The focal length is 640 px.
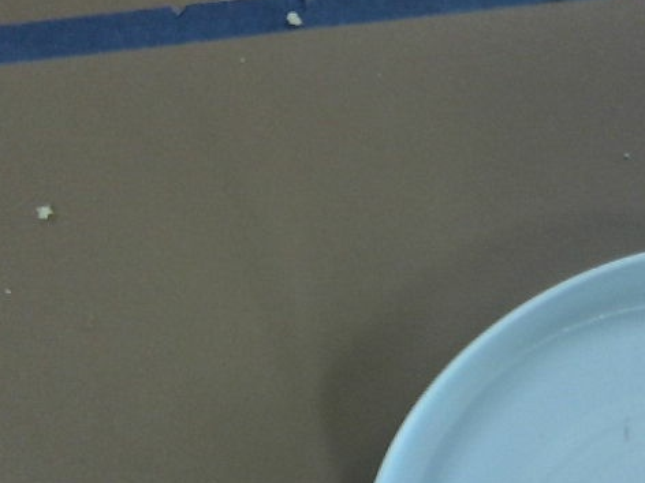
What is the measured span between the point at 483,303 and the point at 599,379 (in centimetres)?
3.2

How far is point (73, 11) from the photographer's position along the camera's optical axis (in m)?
0.16

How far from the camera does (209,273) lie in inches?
6.11

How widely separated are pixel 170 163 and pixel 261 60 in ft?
0.11

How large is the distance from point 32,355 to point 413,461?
94 millimetres

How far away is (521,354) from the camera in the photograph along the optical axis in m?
0.15

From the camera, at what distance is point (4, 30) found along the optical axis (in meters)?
0.16

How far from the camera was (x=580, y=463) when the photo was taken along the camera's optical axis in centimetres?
14.9

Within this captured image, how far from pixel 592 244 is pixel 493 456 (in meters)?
0.06

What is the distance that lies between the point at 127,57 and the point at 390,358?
0.322ft

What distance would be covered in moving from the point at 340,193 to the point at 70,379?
0.262 feet

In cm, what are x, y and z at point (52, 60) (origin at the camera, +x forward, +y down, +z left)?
(15.6, -4.4, 6.6)

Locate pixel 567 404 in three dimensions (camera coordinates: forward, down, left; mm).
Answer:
(149, 39, -58)

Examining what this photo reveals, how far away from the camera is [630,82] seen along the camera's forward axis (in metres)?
0.17

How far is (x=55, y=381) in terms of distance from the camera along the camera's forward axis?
0.493ft

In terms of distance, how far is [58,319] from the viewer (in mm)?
151

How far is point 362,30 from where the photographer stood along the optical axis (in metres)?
0.16

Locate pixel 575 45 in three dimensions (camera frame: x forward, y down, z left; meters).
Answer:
(0.168, -0.051, -0.066)
